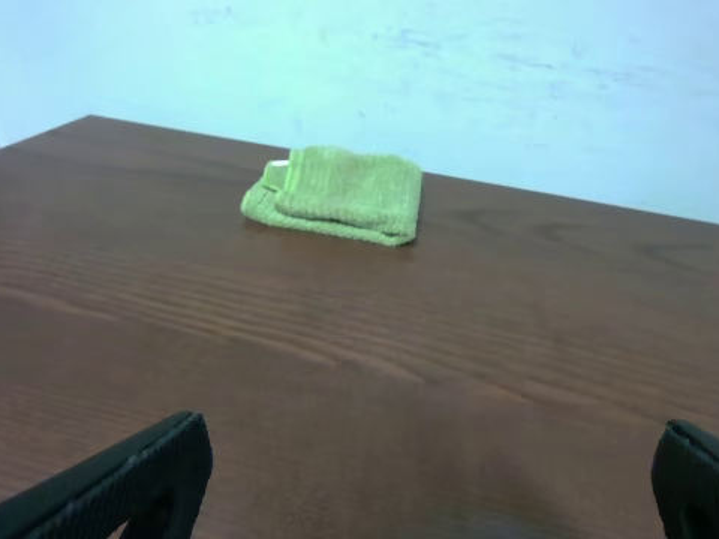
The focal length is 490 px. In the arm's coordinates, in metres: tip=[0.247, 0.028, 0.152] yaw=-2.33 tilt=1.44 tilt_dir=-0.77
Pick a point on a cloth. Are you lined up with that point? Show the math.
Cloth: pixel (337, 192)
Where the gripper would land, going straight down: below the picture
Error right in the picture ≈ -0.076 m
Error up in the picture ≈ 0.383 m
Picture right, in the arm's axes = (cos(yaw), sin(yaw)) = (cos(-2.33), sin(-2.33)) = (-0.688, -0.725)
Picture up, in the arm's axes = (-sin(yaw), cos(yaw)) = (0.725, -0.688)
Move = error right × picture right + error up × picture up = -0.076 × (-0.688, -0.725) + 0.383 × (0.725, -0.688) = (0.330, -0.208) m
Goal = tip + move = (0.247, 0.028) + (0.330, -0.208) = (0.577, -0.180) m
Distance to move = √(0.330² + (-0.208)²) = 0.390 m
Lined up (within 0.02 m)? 0.390 ≥ 0.02, so no
